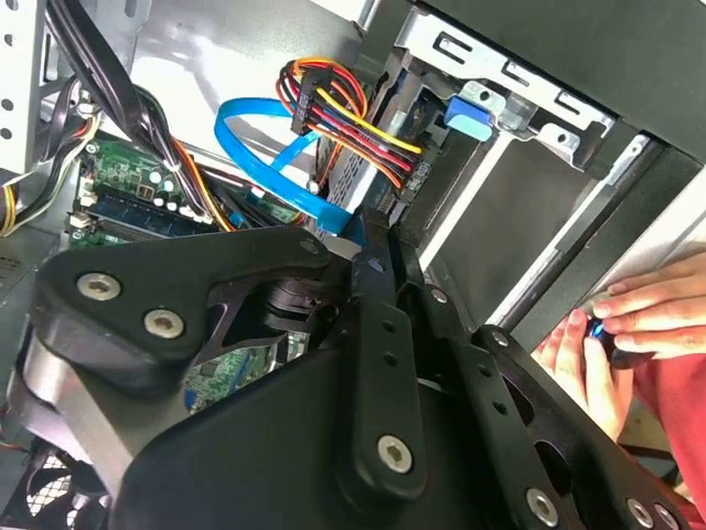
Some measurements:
Camera distance of the point at (683, 399)? Answer in inches. No need to be exact. Use a full sentence.
Seen from the camera, the point at (683, 399) lies at a depth of 24 inches.

Can you tell me which is farther away, the point at (527, 465) or the point at (100, 169)? Use a full sentence.
Between the point at (527, 465) and the point at (100, 169), the object deeper in the scene is the point at (100, 169).

I need to know which of the point at (104, 201) and the point at (127, 389) is farther from the camera. Use a full sentence.
Ranking the point at (104, 201) and the point at (127, 389) by depth, the farther comes out as the point at (104, 201).

Estimate the camera's range to the point at (381, 349). Answer in inches. No need to be exact. Use a full sentence.
The z-distance from the camera to the point at (381, 349) is 3 inches.

